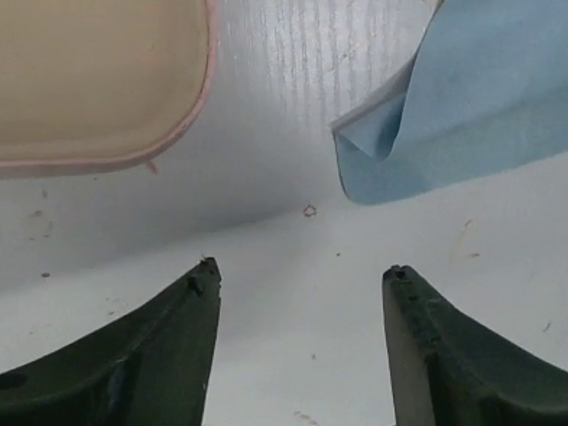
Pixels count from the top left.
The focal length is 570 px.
How far back from the lens is pixel 234,35?
=> about 14.1 centimetres
How far is pixel 201,74 from me, looking through this camera?
=> about 10.5 centimetres
Let me check the distance from pixel 112,28 to pixel 234,35.
=> about 2.9 centimetres
How far is pixel 558,319 from me, looking through this camera?
=> about 23.8 centimetres
In this picture, how far from the camera is pixel 112,28?
=> about 13.3 centimetres
does pixel 20,370 sit further than 4 centimetres away from the lens
Answer yes or no.
=> yes
